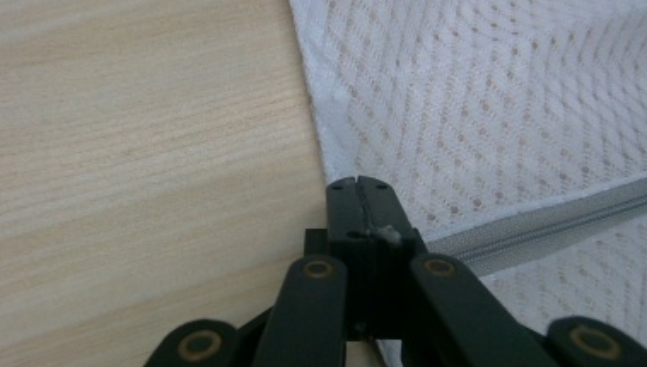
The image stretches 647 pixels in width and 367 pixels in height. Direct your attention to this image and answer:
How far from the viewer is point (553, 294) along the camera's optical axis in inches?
5.31

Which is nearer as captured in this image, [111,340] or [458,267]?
[458,267]

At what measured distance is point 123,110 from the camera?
12.7 cm

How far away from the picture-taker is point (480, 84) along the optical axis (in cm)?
14.9

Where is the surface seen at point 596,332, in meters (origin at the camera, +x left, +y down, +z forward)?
(-0.042, 0.023, 0.056)

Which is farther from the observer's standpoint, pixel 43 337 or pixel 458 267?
pixel 43 337

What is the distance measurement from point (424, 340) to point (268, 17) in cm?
12.2

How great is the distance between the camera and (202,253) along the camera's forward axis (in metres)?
0.13

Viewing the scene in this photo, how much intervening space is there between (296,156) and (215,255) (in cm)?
4.5

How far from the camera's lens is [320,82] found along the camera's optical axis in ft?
0.45

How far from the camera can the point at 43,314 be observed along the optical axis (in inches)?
4.64

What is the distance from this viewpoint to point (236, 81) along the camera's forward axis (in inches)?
5.30

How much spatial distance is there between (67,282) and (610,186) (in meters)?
0.19

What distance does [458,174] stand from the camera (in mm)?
135

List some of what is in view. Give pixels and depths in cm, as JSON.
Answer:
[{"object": "zipper", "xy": [553, 222], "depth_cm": 13.2}]

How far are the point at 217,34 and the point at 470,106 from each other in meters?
0.10

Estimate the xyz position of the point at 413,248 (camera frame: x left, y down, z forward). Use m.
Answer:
(-0.019, 0.014, 0.079)
